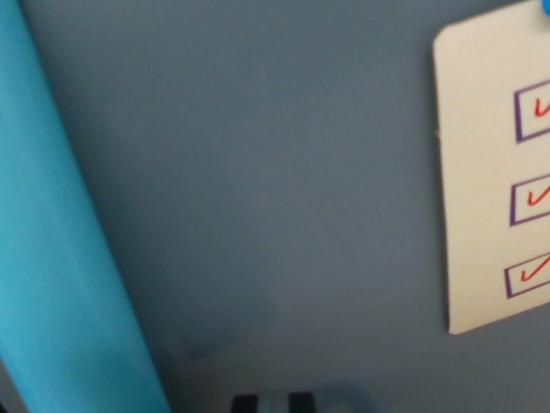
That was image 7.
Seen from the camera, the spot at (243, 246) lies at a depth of 10.2 inches.
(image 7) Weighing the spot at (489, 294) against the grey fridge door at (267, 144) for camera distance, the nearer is the grey fridge door at (267, 144).
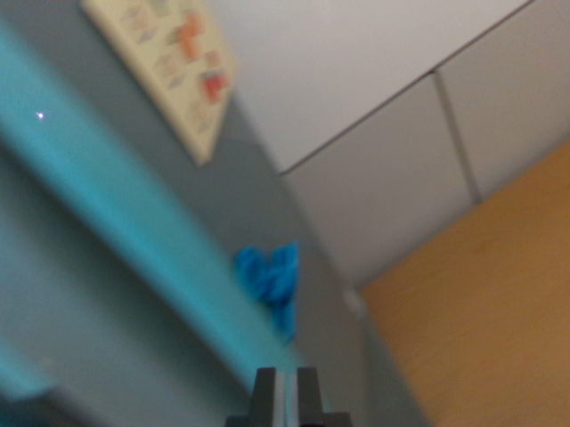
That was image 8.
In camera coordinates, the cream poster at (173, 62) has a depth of 9.4 inches.
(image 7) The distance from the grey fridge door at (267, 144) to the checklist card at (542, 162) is 4.1 inches.
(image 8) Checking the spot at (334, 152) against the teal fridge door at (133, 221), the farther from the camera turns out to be the spot at (334, 152).
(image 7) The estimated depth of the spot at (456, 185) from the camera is 10.2 inches.
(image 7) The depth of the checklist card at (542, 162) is 10.4 inches.
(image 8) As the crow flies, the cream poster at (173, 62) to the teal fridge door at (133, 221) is 4.1 inches.
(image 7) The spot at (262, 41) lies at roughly 8.2 inches from the camera.
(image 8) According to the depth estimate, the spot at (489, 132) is 25.1 inches from the camera.
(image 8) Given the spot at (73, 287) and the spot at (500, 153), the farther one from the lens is the spot at (500, 153).
